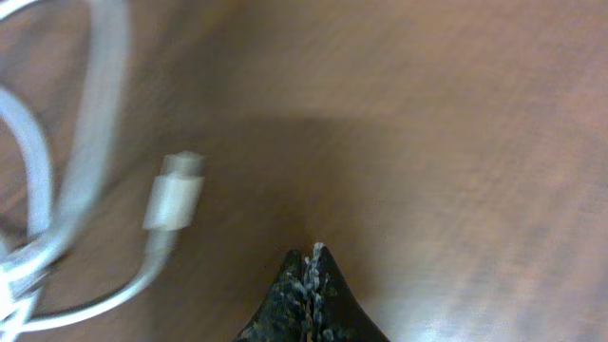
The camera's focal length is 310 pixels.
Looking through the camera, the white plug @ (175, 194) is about 10.3 centimetres away.
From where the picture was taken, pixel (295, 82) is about 10.7 centimetres away.
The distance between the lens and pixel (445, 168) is 10.3 centimetres.
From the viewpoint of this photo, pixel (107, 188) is 10.4 centimetres away.
